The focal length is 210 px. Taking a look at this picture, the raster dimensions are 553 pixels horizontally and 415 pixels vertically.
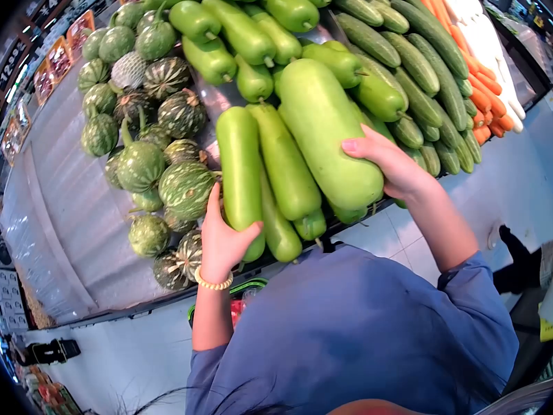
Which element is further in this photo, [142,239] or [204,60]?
[142,239]

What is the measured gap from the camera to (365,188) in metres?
0.209

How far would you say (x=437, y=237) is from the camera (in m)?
0.238

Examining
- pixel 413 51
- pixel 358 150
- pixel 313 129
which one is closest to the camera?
pixel 358 150

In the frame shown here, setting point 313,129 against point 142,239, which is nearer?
point 313,129

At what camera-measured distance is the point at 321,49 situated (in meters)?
0.295

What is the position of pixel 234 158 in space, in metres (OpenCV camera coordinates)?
(-0.069, -0.079, 0.336)

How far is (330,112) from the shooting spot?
20.5 centimetres

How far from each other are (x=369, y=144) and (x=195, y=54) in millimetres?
357

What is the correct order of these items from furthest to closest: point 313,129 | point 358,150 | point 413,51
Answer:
point 413,51 > point 313,129 > point 358,150

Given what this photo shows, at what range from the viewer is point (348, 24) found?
0.324 metres

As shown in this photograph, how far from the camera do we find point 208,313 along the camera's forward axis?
29.5 centimetres

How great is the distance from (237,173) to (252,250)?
0.126 metres

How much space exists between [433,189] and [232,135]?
1.010ft

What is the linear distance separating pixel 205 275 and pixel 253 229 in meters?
0.100

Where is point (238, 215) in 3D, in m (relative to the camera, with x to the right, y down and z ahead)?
(-0.059, 0.012, 0.331)

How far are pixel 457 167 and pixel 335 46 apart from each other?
0.412m

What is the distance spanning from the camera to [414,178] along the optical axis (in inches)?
7.76

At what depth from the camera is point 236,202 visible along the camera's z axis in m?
0.333

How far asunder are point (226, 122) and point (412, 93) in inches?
14.63

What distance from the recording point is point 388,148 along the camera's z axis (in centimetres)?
18.9

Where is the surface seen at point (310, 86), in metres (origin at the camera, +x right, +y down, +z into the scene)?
(0.037, -0.133, 0.205)
